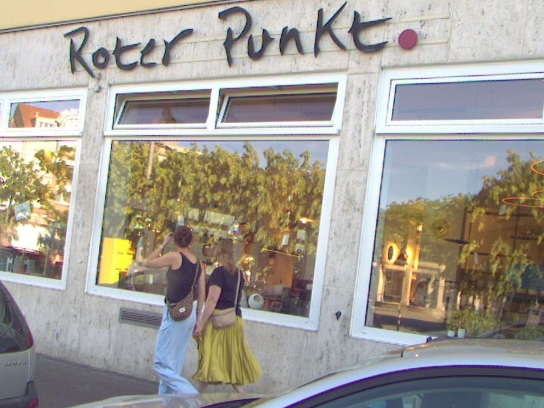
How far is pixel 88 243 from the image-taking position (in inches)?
321

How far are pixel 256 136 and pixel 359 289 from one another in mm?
2025

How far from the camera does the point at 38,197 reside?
15.1 m

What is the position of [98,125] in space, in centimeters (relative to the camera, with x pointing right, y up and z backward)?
(-224, 97, -833)

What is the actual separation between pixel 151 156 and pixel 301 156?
148 inches

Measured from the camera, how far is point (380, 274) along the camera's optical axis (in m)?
6.73

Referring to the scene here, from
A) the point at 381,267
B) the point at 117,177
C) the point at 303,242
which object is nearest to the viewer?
the point at 381,267

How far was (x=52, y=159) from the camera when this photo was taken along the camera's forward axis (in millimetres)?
15487

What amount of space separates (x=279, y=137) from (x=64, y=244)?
360cm

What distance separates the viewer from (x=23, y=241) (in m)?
8.99

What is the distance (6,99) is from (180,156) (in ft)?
20.9

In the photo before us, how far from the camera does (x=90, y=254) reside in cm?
813

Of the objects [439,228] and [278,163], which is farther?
[278,163]

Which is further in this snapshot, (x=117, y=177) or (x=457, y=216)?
(x=457, y=216)

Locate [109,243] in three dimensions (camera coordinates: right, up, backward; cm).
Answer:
(-216, -50, -840)

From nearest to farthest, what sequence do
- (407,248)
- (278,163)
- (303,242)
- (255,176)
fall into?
(278,163) < (255,176) < (407,248) < (303,242)

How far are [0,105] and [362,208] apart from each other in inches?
224

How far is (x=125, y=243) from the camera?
28.2 ft

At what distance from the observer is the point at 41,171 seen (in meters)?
15.2

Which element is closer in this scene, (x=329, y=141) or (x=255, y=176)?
(x=329, y=141)

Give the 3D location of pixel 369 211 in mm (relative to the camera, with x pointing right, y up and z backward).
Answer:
(968, -81, -6530)

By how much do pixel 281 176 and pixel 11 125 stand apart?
5154 millimetres

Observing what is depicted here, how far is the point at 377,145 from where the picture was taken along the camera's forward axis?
21.7 feet
